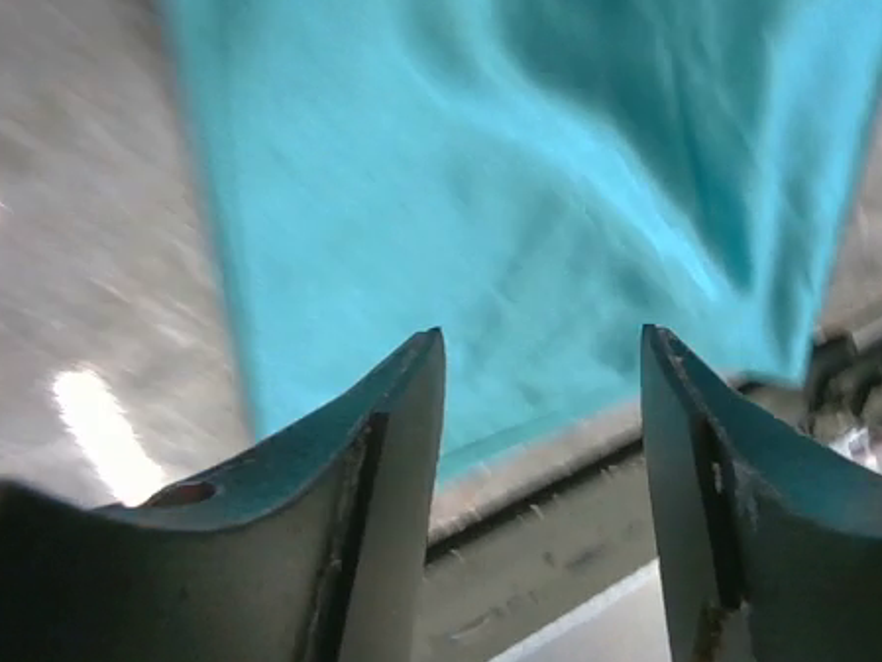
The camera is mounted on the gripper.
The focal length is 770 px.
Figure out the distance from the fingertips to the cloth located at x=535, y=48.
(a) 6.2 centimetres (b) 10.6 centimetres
b
